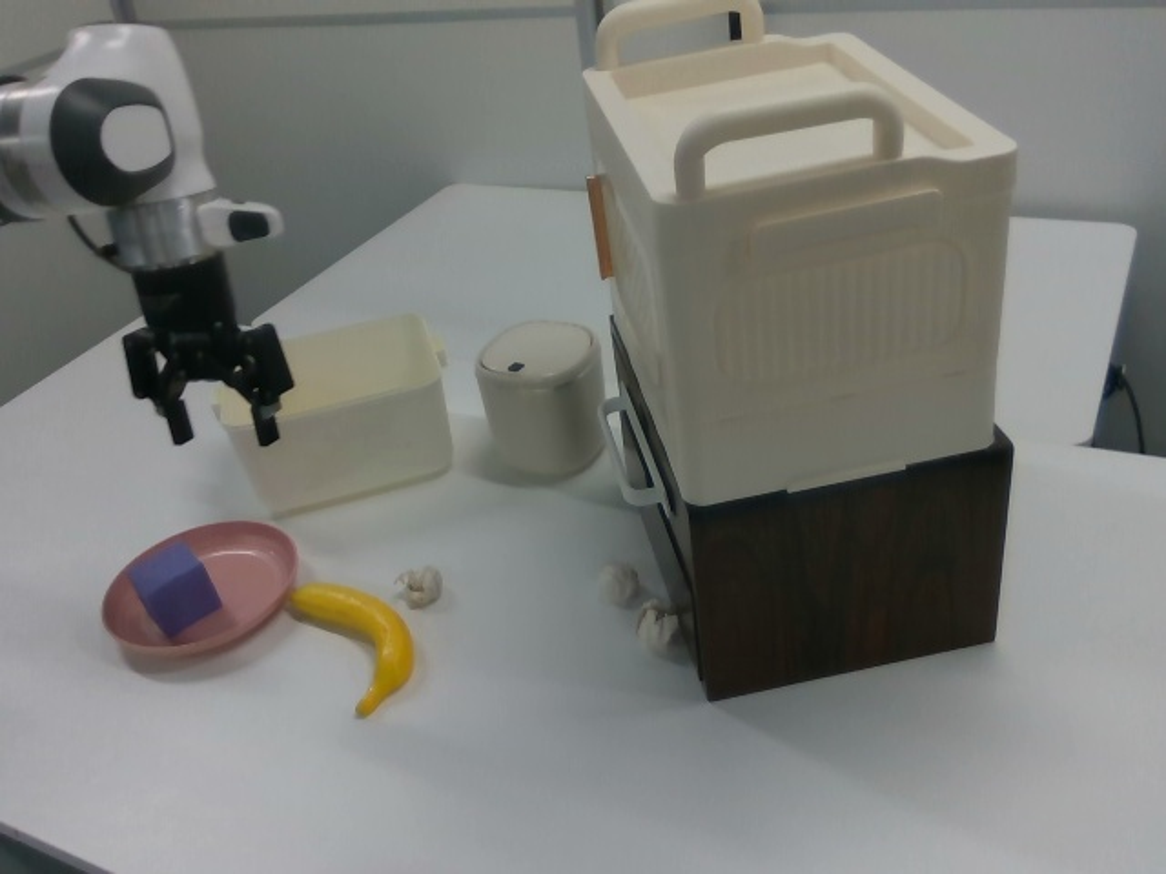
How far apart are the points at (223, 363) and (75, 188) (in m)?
0.204
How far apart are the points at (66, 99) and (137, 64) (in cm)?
8.5
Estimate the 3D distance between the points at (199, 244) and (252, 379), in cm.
12.5
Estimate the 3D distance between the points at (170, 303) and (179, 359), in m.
0.060
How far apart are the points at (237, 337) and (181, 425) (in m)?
0.120
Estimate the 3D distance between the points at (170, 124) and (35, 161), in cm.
12.1
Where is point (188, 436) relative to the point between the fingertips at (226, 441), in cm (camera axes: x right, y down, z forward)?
-4.0, -0.5, 1.8
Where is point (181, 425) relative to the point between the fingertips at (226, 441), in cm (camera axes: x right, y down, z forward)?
-4.4, -1.5, 0.9
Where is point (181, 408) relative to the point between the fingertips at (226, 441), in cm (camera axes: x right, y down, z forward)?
-4.3, -2.9, 0.8
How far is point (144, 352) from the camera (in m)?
0.960
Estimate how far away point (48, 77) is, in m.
0.784
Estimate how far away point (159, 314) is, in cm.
90.0
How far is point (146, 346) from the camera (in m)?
0.962
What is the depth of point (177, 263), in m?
0.893
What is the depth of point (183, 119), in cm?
86.2
